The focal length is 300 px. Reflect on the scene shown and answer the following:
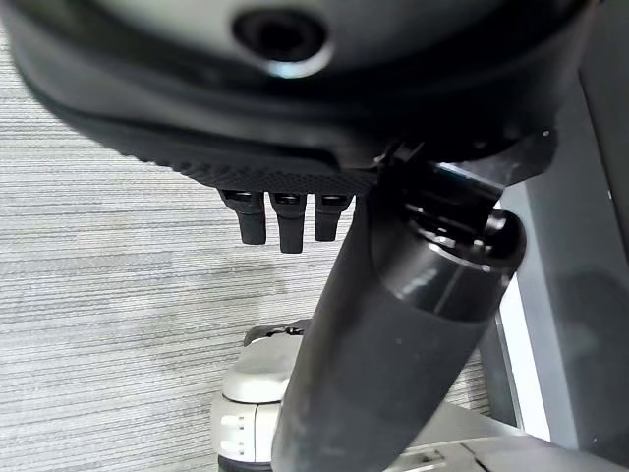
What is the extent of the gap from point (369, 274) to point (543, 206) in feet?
2.173

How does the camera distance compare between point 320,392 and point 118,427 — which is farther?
point 118,427

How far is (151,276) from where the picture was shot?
54.1cm

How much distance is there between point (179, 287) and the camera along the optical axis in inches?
21.61

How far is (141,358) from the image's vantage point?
20.22 inches

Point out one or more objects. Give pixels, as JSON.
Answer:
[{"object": "grey striped floor", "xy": [107, 257]}]

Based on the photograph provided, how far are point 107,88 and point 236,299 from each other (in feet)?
1.820

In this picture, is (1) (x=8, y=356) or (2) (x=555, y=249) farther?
(2) (x=555, y=249)

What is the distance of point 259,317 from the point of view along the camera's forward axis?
0.576 m

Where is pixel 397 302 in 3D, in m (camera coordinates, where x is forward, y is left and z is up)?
(0.066, -0.015, -0.012)

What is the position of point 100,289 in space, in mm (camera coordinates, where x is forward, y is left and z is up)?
(518, 396, -73)

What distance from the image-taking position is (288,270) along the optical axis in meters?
0.604

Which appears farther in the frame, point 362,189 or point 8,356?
point 8,356

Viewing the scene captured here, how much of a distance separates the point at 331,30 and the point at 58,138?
2.362 ft

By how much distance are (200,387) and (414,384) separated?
1.851 feet

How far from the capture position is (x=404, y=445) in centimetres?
8.7

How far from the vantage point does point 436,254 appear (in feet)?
0.203

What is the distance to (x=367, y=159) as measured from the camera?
0.215ft
